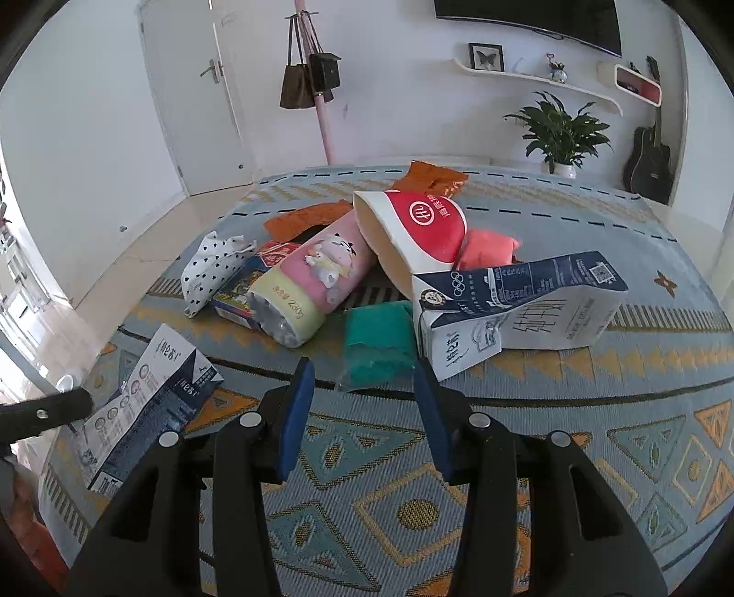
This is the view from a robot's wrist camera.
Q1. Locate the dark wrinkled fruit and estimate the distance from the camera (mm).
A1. I don't see any dark wrinkled fruit in this image.

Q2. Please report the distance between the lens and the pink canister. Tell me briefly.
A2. Maybe 169 millimeters.

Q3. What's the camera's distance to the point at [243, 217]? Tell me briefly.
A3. The point at [243, 217] sits about 362 millimeters away.

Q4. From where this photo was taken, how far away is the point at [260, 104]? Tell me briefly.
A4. Close to 1358 millimeters.

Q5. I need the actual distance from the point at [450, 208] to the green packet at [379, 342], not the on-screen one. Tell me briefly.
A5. I get 127 millimeters.

